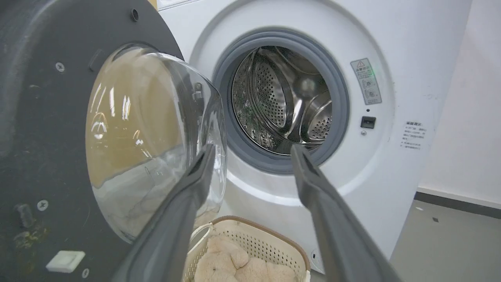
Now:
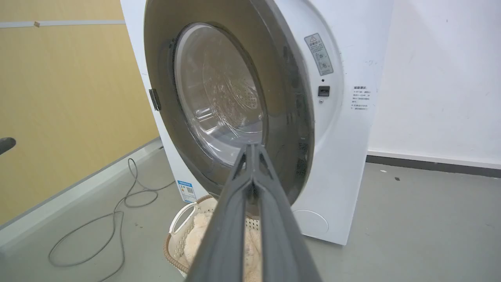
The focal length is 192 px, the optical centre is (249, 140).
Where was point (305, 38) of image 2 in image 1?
[351, 63]
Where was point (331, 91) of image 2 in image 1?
[377, 123]
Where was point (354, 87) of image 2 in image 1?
[407, 123]
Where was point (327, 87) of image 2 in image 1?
[372, 119]
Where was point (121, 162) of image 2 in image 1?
[143, 166]
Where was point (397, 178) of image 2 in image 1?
[435, 219]
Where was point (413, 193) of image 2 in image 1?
[454, 239]
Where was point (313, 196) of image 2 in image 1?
hidden
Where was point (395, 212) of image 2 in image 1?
[432, 259]
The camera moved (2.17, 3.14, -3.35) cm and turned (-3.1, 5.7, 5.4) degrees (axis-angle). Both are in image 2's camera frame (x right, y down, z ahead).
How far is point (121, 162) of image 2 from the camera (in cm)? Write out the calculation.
Same point in image 1: (143, 166)
Lens distortion: small
With the camera's turn undone = (143, 166) rotated by (3.1, -5.7, -5.4) degrees = (120, 168)
Shift in y = 168 - 162 = 6 px, too small to triangulate
Depth by eye: about 109.5 cm
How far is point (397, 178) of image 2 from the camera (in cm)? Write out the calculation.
Same point in image 1: (435, 219)
Lens distortion: too large to triangulate
Depth by eye: about 82.0 cm
